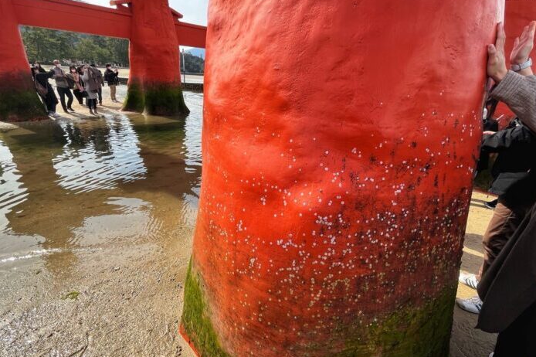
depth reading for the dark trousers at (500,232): 2.44 m
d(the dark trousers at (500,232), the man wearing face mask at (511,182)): 0.49 m
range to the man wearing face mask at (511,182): 2.11 m
